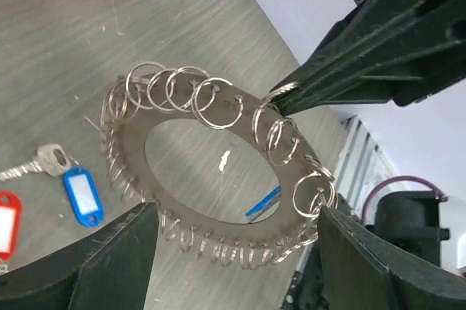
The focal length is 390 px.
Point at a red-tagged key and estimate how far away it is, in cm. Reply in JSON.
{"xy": [3, 206], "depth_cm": 26.0}
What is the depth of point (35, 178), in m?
0.285
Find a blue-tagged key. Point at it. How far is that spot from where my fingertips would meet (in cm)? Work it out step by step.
Where the fingertips would meet: pixel (236, 212), depth ~ 14.9 cm
Blue-tagged key: pixel (83, 195), depth ~ 30.1 cm
Forward = object depth - fingertip depth = 30.1 - 14.9 = 15.2 cm
Right of the fingertips ~ -12.0 cm
Down from the fingertips ~ 0.4 cm
Distance = sqrt(forward**2 + right**2 + down**2) = sqrt(15.2**2 + (-12.0)**2 + 0.4**2) = 19.4 cm
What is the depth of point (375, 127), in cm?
72.7
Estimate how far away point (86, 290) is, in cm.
8.1
